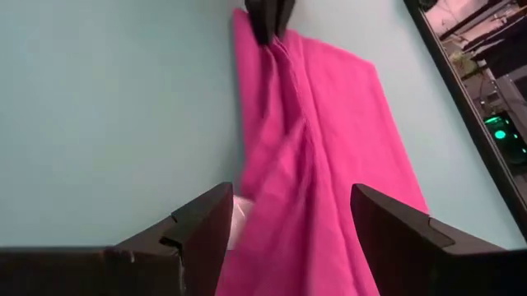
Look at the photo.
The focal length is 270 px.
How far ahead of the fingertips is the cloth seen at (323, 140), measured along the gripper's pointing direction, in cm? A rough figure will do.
In the gripper's forward direction, the gap from the tips to the cloth seen at (323, 140) measures 11 centimetres.

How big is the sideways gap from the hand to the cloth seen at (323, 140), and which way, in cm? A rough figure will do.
The side-to-side move that centers the gripper on the cloth seen at (323, 140) is 4 centimetres right.

